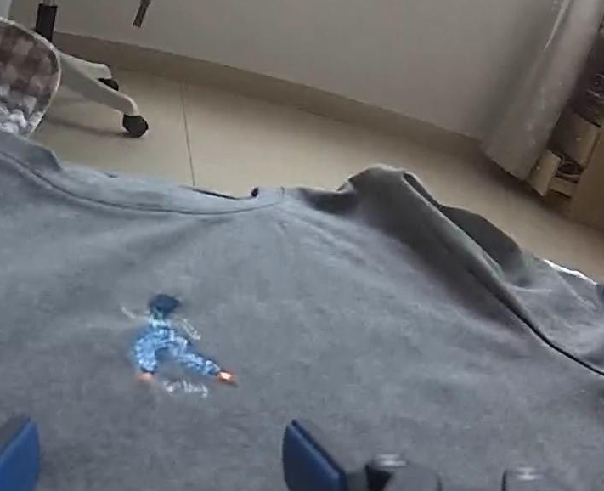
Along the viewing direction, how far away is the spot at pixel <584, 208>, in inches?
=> About 91.0 inches.
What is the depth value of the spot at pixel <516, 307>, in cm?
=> About 31.1 centimetres.
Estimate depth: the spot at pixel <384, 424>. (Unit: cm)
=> About 21.0 centimetres.
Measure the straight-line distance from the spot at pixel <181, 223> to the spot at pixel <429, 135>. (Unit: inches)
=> About 89.2 inches.
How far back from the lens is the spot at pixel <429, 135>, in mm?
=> About 2439 millimetres.
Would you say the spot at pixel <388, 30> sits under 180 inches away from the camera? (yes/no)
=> Yes.
